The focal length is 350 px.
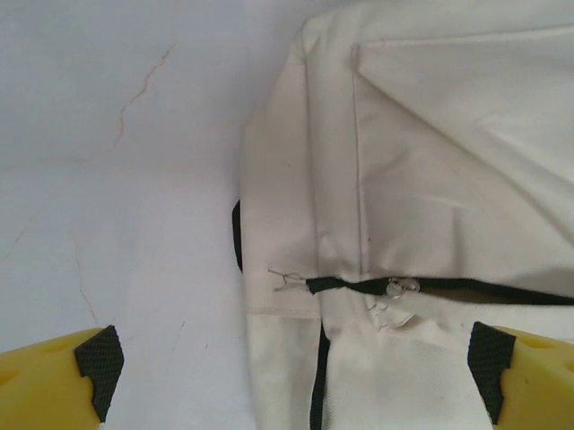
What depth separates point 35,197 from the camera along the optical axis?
0.868 ft

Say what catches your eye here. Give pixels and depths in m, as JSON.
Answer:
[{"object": "dark zipper", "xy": [430, 284], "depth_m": 0.191}, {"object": "backpack", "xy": [421, 152], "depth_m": 0.207}]

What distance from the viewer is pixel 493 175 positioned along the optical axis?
0.196 meters

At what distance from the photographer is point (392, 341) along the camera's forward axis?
202mm

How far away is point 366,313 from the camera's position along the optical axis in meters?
0.204

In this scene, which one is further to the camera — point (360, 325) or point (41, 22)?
point (41, 22)

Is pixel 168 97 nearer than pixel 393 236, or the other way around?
pixel 393 236

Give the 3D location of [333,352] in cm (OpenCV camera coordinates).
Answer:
(2.7, 8.3, 21.0)

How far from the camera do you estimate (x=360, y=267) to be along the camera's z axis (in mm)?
210

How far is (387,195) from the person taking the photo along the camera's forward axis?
210 mm

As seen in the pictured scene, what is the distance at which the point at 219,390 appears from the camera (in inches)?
9.48

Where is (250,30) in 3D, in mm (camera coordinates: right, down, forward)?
(-31, -153, 295)

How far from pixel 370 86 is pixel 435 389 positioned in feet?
0.605

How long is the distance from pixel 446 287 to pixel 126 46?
300 millimetres

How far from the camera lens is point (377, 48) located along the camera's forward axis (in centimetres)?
23.1

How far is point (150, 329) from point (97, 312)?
0.040m

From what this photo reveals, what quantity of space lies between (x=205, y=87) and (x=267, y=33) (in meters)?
0.070
